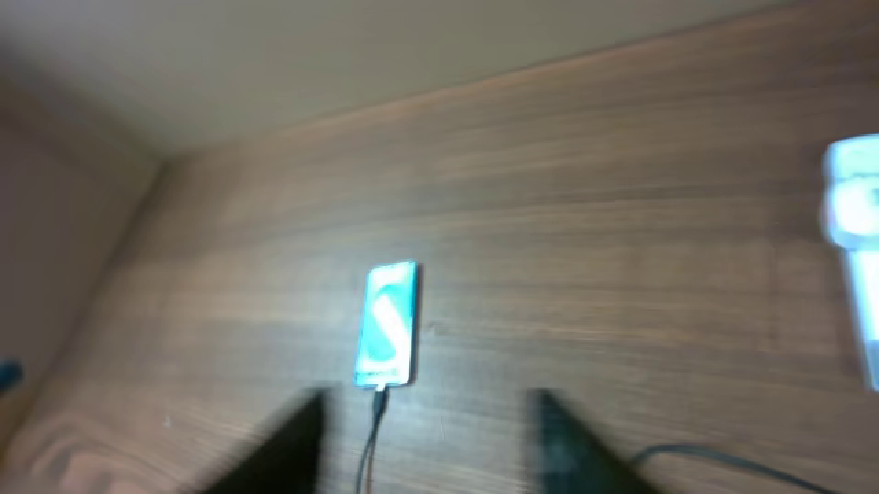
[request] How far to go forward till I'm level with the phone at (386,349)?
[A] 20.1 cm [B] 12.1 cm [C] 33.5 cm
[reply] [C]
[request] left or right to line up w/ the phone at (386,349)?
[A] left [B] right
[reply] [A]
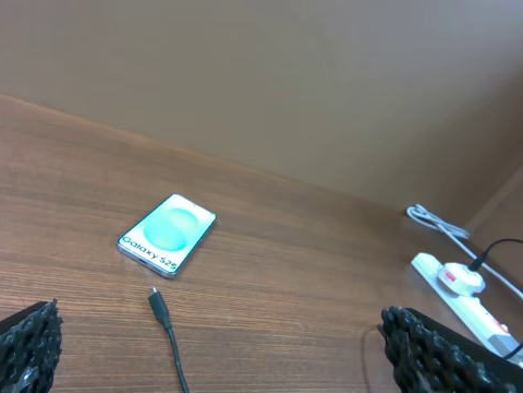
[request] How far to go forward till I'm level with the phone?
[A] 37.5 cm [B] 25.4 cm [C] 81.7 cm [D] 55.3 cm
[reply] [B]
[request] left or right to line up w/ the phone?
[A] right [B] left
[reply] [B]
